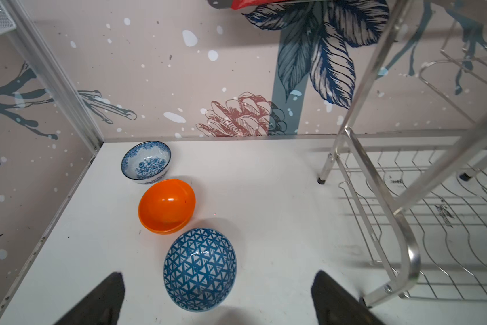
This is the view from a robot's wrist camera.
Prompt: To slide the plain orange bowl near (169, 200) toward the centre of the photo, which side of it should you push on, left or right?
A: left
B: right
Response: A

Prompt: To get the plain orange bowl near (169, 200) more centred, should the arm rotate the camera a bit right?
A: yes
B: no
Response: B

